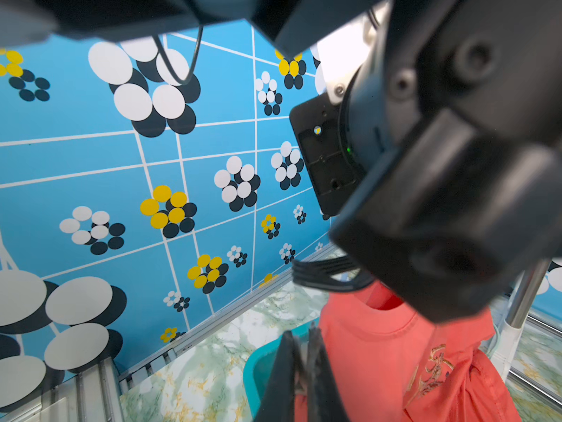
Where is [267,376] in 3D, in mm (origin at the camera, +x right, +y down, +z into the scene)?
(-19, 230, 357)

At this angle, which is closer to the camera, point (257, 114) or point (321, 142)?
point (321, 142)

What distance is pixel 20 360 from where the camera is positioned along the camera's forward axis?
0.374m

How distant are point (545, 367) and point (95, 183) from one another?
2.628 feet

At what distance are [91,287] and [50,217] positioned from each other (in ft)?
0.406

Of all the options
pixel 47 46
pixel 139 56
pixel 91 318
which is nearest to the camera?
pixel 47 46

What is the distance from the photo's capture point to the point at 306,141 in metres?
0.146

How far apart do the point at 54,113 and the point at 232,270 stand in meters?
0.411

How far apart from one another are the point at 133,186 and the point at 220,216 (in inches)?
6.77

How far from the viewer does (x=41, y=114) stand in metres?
0.305

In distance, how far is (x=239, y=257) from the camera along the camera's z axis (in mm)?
587

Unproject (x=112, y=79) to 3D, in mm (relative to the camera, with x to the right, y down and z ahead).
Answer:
(-234, -171, 335)

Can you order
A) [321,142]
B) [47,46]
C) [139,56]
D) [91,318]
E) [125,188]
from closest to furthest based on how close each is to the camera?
[321,142] < [47,46] < [139,56] < [125,188] < [91,318]

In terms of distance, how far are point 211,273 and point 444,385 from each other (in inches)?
17.75

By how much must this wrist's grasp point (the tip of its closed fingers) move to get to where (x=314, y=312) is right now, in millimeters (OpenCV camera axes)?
(72, 161, 425)

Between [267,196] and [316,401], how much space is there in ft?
1.744

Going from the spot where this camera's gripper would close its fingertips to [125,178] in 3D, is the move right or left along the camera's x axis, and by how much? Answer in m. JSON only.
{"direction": "left", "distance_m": 0.250}

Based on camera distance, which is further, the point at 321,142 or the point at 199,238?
the point at 199,238

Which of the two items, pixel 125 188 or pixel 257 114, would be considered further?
pixel 257 114

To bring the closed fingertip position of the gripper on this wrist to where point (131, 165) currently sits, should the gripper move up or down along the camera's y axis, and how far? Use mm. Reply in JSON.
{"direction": "up", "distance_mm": 116}

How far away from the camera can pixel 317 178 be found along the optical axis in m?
0.150

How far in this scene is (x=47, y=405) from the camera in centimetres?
40.1

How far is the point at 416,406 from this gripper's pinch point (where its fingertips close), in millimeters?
328

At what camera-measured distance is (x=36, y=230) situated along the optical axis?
33.6 cm

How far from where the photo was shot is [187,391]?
0.409 m

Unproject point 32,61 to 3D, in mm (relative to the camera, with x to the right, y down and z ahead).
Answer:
(-291, -163, 287)

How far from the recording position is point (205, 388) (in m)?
0.409
